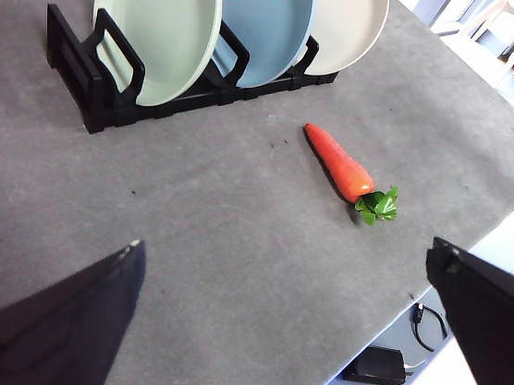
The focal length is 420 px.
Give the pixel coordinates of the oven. Not in view.
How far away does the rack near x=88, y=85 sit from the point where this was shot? 16.6 inches.
